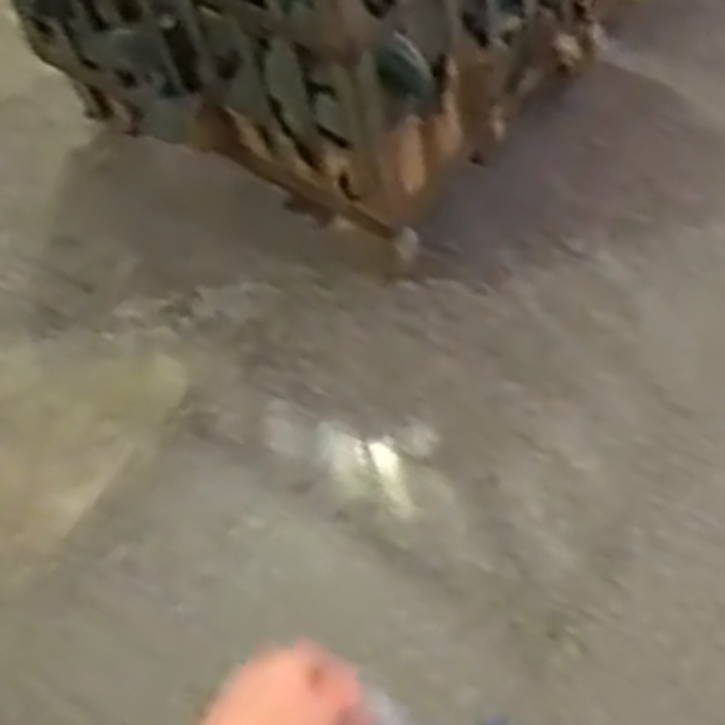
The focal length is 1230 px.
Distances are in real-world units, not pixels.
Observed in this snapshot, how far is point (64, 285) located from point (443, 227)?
22.68 inches

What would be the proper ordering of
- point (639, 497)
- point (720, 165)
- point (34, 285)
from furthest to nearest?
point (34, 285) → point (720, 165) → point (639, 497)

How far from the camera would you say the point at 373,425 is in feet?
5.368

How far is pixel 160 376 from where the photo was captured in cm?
173.8

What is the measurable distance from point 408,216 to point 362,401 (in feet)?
0.824

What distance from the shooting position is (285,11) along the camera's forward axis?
1.383m

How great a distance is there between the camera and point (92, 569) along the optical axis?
1610 millimetres

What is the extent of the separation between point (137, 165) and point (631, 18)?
0.801 m

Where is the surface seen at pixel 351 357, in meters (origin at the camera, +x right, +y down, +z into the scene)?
(-0.012, -0.008, 1.709)

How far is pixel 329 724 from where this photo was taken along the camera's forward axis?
59.3cm

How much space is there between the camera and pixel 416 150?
1.529 meters

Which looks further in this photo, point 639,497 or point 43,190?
point 43,190

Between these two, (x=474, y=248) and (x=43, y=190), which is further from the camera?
(x=43, y=190)

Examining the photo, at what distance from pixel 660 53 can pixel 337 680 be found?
1445 millimetres

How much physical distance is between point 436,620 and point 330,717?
930 mm

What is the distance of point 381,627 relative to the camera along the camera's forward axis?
1513 mm

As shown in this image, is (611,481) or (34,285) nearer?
(611,481)

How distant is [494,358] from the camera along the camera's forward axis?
164.1 centimetres

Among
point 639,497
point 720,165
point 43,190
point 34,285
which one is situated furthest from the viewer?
point 43,190

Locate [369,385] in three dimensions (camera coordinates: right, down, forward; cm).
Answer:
(1.2, 2.9, 167.2)

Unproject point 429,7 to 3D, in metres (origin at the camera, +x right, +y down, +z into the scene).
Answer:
(0.076, -0.410, 1.411)

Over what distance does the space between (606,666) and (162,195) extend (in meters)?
0.939

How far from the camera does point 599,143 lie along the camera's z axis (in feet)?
5.650
